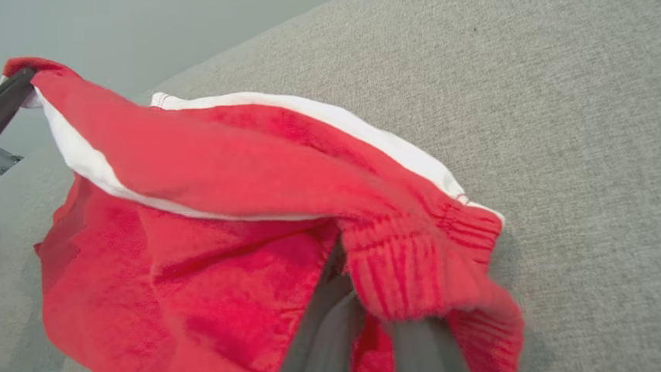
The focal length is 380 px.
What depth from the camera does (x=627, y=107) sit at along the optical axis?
140 mm

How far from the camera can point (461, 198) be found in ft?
0.460

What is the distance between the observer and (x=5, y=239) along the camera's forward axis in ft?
1.198

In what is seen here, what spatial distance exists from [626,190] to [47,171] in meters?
0.472

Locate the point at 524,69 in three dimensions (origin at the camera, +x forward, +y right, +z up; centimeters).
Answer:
(17.2, 9.0, 5.4)

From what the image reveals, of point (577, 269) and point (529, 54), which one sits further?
point (529, 54)

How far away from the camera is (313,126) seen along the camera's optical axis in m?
0.172

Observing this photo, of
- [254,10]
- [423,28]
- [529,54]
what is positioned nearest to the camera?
[529,54]

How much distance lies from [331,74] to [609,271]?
0.182 m

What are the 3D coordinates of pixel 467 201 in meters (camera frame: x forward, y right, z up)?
(0.145, 0.054, -0.006)

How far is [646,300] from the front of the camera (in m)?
0.110

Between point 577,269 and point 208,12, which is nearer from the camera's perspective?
point 577,269

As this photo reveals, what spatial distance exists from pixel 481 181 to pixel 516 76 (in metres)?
0.057

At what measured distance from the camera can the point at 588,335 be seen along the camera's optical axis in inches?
4.45

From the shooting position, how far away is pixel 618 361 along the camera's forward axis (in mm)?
106

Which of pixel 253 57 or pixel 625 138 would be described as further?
pixel 253 57

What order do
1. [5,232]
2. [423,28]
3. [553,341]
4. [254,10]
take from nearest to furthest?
[553,341] → [423,28] → [5,232] → [254,10]

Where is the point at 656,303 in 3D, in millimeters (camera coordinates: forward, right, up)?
(108, 101, -37)

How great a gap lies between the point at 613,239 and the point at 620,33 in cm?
9.8

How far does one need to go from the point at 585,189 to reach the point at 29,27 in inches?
33.54

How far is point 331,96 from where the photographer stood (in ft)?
0.748

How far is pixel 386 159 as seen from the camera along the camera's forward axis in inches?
5.81

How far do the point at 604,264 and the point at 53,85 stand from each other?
28.6 cm
